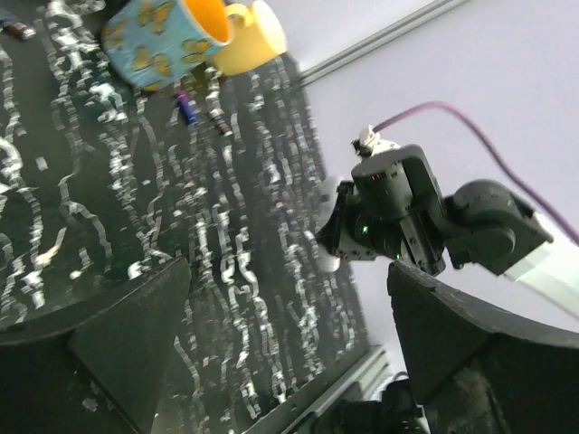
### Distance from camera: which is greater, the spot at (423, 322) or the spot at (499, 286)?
spot at (499, 286)

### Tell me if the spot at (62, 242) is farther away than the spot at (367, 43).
nope

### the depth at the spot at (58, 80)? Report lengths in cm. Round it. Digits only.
32

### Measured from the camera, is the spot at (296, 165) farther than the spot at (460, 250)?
yep

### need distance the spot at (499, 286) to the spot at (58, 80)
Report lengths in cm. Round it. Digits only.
82

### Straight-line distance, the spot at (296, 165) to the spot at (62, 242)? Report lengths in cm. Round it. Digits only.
50

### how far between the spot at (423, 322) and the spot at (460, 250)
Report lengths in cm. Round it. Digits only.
24

